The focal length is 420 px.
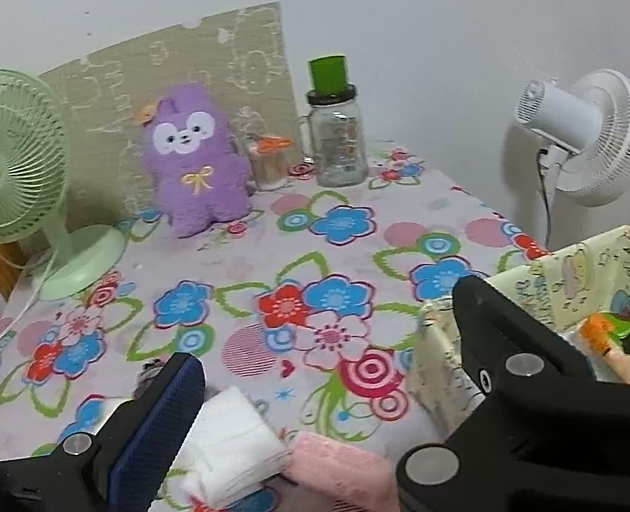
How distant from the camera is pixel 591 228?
3.589ft

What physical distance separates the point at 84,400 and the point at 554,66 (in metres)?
1.05

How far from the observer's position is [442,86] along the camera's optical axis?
73.2 centimetres

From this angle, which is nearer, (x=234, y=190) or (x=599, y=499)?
(x=599, y=499)

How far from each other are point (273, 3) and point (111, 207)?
434mm

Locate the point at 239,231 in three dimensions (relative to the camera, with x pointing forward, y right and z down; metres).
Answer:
(0.565, -0.103, -0.033)

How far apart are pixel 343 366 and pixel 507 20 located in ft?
2.49

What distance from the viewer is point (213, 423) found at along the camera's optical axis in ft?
0.95

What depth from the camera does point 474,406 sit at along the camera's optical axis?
0.606ft

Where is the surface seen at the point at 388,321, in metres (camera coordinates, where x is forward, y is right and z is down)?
(0.379, 0.067, 0.061)

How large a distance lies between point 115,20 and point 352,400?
0.62 m

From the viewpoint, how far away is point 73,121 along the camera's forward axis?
22.65 inches

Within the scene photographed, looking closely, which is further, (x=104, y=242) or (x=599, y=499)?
(x=104, y=242)

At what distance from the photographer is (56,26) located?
487 millimetres

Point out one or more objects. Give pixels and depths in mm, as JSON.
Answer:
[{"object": "folded white cloth", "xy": [235, 447], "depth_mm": 268}, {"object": "green cap", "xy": [328, 75], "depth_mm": 536}, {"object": "folded pink cloth", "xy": [343, 474], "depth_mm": 257}, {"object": "small jar", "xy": [269, 161], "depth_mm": 627}]

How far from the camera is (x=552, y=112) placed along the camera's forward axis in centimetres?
63.1

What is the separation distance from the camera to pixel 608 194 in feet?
2.10

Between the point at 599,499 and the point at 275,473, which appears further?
the point at 275,473
